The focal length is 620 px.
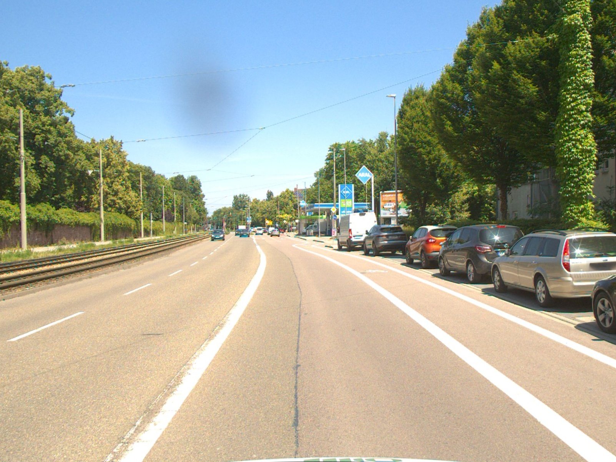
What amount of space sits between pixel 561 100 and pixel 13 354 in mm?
18142

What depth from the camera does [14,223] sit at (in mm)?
45994

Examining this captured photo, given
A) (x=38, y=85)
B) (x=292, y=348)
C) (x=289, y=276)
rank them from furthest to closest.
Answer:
(x=38, y=85) > (x=289, y=276) > (x=292, y=348)

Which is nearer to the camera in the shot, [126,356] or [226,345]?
[126,356]

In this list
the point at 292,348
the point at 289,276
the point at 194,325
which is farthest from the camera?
the point at 289,276

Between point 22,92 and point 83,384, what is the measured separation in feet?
207

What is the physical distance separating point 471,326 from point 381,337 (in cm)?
206

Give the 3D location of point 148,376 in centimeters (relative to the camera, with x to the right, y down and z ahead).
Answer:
(-165, 143, 646)

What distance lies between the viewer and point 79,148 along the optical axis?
2862 inches

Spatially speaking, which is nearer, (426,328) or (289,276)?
(426,328)

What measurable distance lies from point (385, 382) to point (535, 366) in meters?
2.07

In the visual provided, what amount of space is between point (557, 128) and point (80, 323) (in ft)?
52.0

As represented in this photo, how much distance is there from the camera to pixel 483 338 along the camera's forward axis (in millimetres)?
8934

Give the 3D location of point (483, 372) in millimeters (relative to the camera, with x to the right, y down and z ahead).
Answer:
(1937, 1489, 6820)

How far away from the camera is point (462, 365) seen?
7.11m

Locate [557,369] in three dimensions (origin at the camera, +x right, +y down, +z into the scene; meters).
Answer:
(2.86, 1.52, 7.09)

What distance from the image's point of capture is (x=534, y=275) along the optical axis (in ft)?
42.8

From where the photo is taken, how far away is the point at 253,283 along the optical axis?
1674 cm

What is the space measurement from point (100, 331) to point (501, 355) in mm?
5775

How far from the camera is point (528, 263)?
13.4 meters

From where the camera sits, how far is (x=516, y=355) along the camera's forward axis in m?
7.83

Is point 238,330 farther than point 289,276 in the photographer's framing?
No

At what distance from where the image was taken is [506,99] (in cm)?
2118
